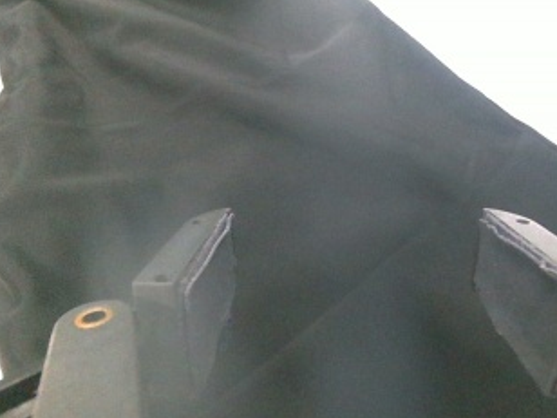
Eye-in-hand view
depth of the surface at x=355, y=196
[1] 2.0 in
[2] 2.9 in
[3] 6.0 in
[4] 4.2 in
3
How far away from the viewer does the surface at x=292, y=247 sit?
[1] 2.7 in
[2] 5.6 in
2
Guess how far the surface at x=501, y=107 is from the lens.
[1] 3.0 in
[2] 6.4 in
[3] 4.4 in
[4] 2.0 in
2
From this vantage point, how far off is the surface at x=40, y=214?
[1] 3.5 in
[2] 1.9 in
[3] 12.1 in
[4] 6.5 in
4
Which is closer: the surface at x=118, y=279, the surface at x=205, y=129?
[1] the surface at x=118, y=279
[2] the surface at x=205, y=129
1
